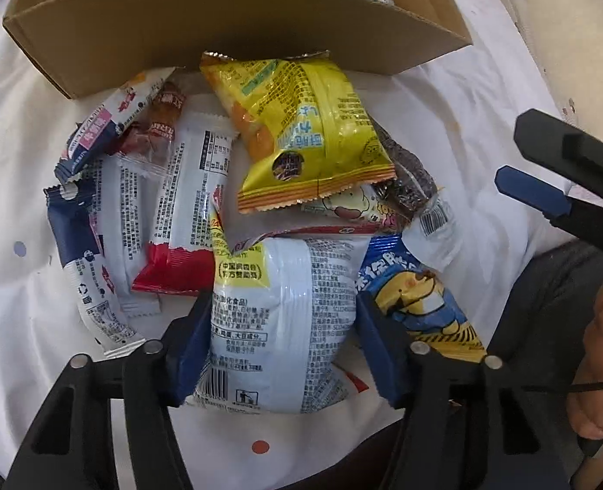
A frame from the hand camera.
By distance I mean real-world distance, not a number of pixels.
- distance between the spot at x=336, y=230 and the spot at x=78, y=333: 158mm
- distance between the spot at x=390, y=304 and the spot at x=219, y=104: 145mm
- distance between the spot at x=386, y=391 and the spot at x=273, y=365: 41mm
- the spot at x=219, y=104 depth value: 140mm
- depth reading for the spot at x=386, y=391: 71mm
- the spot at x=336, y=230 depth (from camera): 153mm
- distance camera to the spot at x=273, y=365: 91mm
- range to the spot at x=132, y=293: 111mm
